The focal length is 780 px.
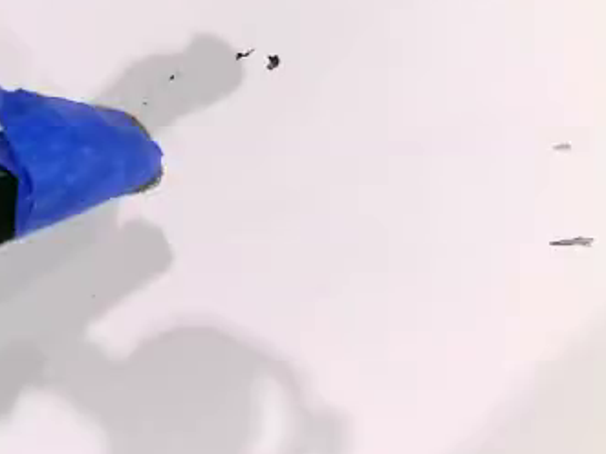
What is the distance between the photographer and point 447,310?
0.16m

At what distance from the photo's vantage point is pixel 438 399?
163 mm

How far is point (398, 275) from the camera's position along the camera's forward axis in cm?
16.4

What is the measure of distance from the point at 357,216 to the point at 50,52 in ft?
0.26

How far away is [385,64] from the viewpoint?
0.543 ft

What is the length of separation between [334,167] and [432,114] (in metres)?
0.02

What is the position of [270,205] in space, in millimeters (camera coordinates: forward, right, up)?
(167, -7, 5)

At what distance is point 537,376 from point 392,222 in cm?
4.2

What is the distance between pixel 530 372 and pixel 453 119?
2.24 inches

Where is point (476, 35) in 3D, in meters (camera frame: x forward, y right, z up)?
(0.164, 0.036, 0.044)

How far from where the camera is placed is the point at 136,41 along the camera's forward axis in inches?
6.69

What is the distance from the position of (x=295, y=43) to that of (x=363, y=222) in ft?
0.15

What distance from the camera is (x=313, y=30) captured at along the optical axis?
167 millimetres

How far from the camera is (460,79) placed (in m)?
0.16

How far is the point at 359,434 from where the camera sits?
0.539ft

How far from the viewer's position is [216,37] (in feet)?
0.55

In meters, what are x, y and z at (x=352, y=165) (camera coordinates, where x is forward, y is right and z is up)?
(0.166, 0.010, 0.014)
